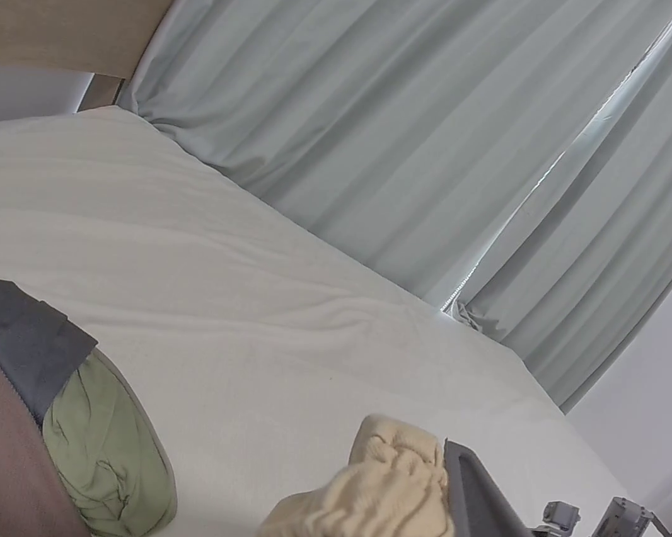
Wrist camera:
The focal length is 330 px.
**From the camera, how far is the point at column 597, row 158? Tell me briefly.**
Close to 1082 mm.

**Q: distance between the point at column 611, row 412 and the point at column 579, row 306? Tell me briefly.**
approx 821 mm

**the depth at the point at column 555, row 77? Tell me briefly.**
948 mm from the camera.

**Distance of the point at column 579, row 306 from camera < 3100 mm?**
Yep

